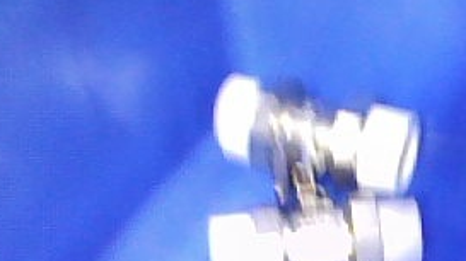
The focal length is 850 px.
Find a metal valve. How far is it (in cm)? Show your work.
Position in the image: (270, 132)
Edge pixels: (215, 128), (414, 171)
Apparent span = sqrt((414 - 215)^2 + (171 - 128)^2) = 204 px
True span: about 10.7 cm
Distance = focal length * true span / apparent span = 850 * 10.7 / 204 = 44.6 cm
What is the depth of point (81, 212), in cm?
37.0
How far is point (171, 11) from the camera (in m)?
0.395
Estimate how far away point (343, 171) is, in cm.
40.8
